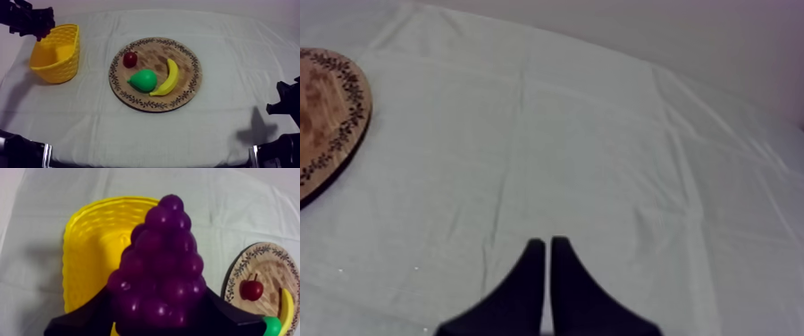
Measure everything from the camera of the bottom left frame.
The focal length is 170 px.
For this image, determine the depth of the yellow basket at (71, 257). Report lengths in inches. about 9.8 inches
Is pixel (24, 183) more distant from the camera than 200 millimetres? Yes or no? yes
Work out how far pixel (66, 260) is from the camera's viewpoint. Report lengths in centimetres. about 22.9 centimetres
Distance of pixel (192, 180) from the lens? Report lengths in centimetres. about 42.2 centimetres
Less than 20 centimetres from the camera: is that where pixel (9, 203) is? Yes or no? no
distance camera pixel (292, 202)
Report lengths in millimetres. about 472 millimetres
